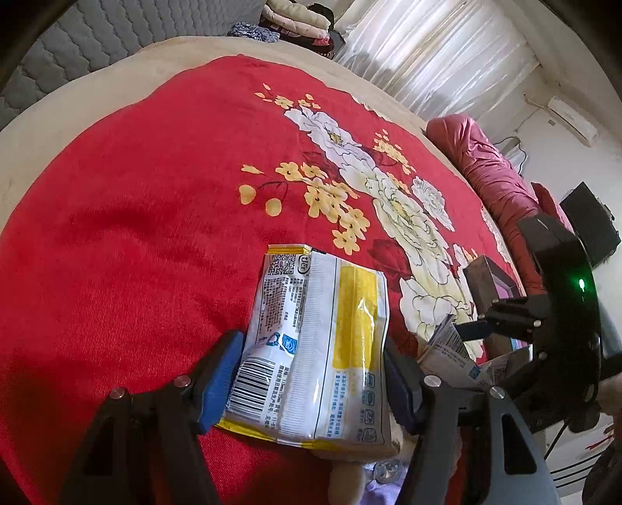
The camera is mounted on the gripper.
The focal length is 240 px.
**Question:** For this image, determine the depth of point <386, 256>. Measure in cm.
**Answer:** 19.7 cm

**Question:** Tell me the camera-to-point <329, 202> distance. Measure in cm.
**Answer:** 19.3 cm

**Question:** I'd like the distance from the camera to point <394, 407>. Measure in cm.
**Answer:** 7.9 cm

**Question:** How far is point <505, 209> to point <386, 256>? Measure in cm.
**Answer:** 97.2 cm

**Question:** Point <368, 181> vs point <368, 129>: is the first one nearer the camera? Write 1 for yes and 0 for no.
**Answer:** 1

